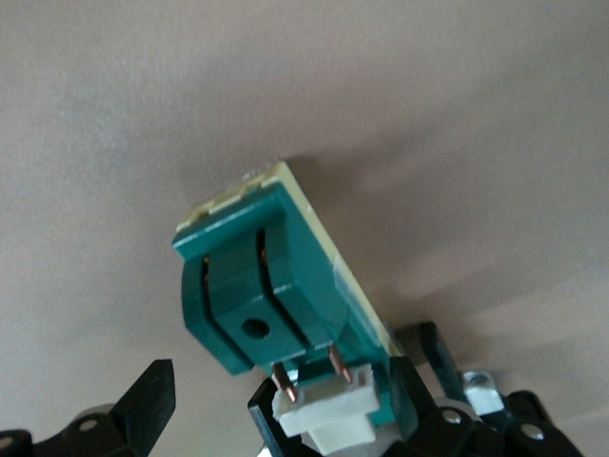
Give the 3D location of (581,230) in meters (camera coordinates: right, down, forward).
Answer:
(0.106, 0.000, 0.140)

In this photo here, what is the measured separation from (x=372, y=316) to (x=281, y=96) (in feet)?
0.307

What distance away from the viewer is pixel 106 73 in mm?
119

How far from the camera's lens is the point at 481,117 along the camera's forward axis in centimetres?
12.0

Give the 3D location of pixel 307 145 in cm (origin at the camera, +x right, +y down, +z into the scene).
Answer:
(0.0, -2.9, 12.8)

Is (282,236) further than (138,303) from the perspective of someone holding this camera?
No

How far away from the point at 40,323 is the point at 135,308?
0.053 metres

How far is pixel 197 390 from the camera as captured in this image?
202mm

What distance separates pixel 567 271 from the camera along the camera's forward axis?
15.0cm

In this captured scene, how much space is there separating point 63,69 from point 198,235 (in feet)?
0.229

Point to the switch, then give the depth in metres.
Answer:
[258, 287], 0.106 metres

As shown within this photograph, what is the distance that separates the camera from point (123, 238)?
0.152 metres

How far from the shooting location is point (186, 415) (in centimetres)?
21.5

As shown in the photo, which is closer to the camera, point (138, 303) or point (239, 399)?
point (138, 303)

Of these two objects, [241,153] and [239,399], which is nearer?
[241,153]

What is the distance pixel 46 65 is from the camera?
11.9 cm

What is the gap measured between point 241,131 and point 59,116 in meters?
0.064

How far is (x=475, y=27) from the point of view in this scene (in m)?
0.107
